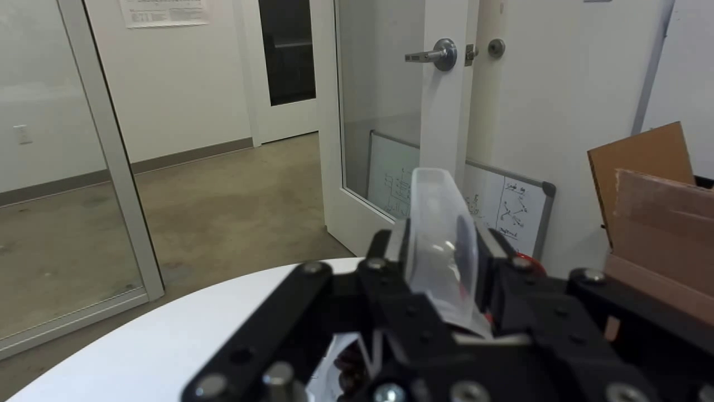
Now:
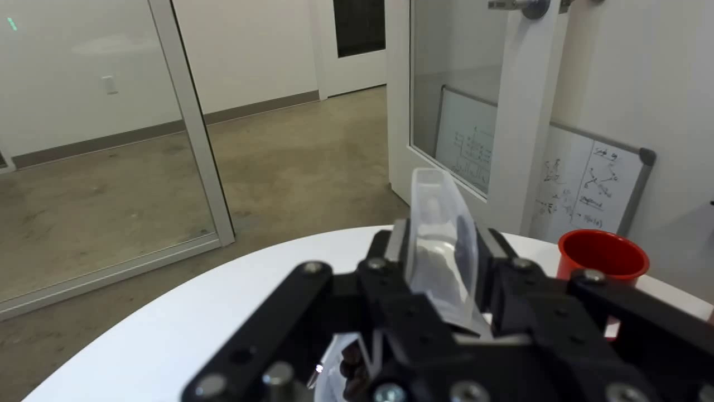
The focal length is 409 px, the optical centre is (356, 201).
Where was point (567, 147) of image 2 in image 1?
[483, 183]
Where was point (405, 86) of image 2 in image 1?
[336, 132]
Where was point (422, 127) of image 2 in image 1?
[354, 170]
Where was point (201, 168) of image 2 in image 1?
[126, 218]
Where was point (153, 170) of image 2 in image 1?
[71, 222]
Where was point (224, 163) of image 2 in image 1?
[152, 214]
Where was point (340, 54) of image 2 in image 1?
[272, 103]
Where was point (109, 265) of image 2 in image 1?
[16, 331]
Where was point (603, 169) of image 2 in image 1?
[514, 202]
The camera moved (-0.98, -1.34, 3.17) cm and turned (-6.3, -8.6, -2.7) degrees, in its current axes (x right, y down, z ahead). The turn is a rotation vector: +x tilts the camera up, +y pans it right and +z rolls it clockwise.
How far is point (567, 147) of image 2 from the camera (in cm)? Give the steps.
Match in image 1: (483, 183)
Lens distortion: small
With the camera's turn undone = (483, 183) rotated by (6.3, 8.6, 2.7) degrees = (558, 143)
Parallax in x = 558 - 567 = -9 px, too small to triangulate
Depth ≈ 115.6 cm
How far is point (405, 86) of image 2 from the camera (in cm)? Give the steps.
Match in image 1: (336, 132)
Lens distortion: small
With the camera's turn undone = (336, 132) rotated by (6.3, 8.6, 2.7) degrees = (402, 85)
Parallax in x = 402 - 405 = -3 px, too small to triangulate
Depth ≈ 156.1 cm
